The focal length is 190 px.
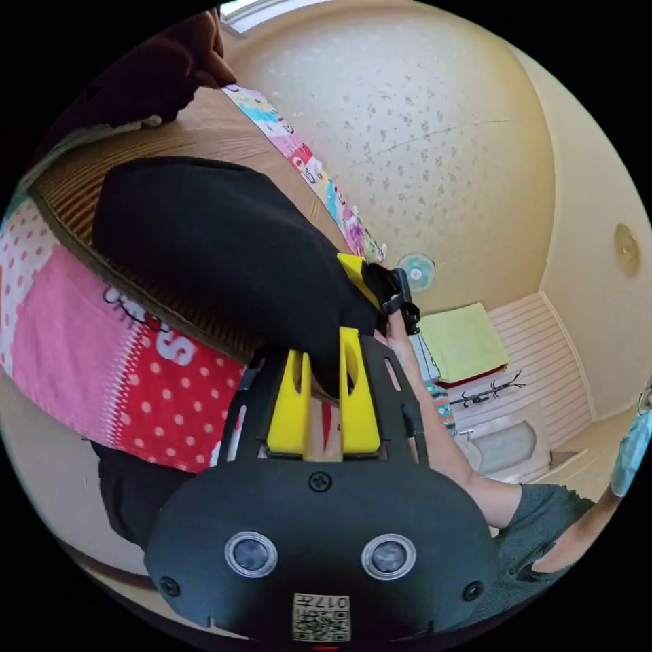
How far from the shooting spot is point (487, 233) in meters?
1.33

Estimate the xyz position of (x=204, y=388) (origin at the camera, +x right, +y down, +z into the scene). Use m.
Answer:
(-0.108, 0.048, 0.143)

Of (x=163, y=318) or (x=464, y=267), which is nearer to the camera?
(x=163, y=318)

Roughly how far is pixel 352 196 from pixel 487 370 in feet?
7.30

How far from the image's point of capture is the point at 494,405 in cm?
163.6

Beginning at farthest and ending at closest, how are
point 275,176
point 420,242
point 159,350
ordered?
1. point 420,242
2. point 275,176
3. point 159,350

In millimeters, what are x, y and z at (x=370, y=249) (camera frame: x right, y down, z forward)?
(270, -531, 1138)

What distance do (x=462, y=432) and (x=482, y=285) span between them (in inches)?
69.31

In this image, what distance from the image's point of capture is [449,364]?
1910 mm

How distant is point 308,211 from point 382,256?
0.79 metres

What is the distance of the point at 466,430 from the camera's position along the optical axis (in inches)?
67.03

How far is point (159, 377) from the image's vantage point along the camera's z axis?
4.43 inches

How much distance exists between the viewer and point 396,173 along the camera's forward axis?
1083 mm

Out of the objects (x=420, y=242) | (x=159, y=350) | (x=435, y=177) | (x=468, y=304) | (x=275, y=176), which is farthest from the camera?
(x=468, y=304)

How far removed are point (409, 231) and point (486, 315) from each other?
5.058 ft

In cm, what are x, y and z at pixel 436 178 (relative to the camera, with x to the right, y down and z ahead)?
(84.5, -120.1, 105.8)

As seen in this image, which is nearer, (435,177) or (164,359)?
(164,359)

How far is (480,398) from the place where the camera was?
67.58 inches

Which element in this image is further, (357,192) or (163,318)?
(357,192)

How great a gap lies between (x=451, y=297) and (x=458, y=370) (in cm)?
88.0

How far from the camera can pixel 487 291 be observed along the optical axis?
1.90m

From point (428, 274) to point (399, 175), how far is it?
2.788 feet

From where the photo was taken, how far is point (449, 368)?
1.89 m
